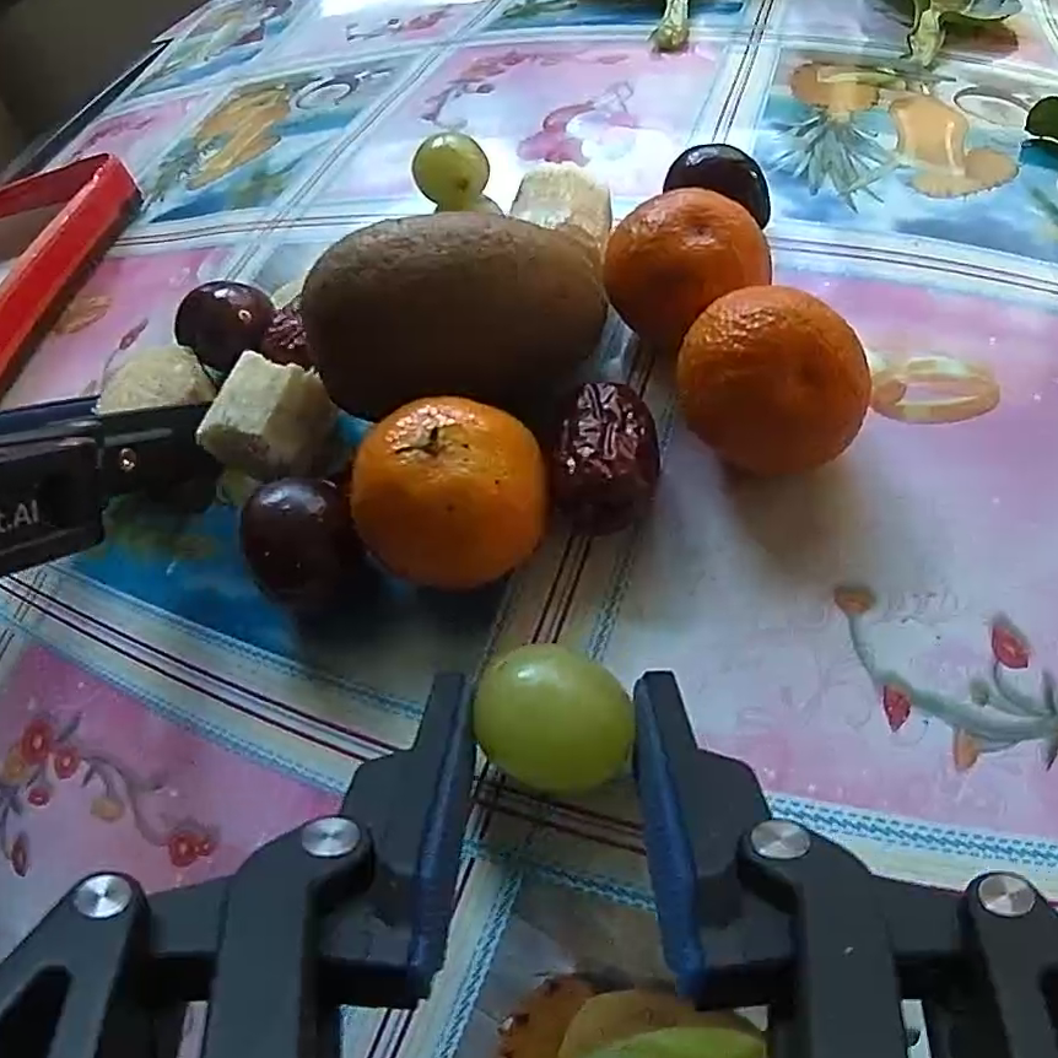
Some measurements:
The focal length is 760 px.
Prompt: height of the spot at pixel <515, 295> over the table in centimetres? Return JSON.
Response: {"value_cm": 3.3}

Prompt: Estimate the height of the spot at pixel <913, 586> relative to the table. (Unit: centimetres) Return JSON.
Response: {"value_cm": 0.0}

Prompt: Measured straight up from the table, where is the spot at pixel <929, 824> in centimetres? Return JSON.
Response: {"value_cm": 0.0}

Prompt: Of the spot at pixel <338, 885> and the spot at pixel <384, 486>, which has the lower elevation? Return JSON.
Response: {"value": "spot at pixel <384, 486>"}

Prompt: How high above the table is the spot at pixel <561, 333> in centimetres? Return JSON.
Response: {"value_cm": 2.3}

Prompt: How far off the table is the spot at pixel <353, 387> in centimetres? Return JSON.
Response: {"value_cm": 2.3}

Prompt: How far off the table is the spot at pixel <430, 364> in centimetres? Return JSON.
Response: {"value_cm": 2.6}

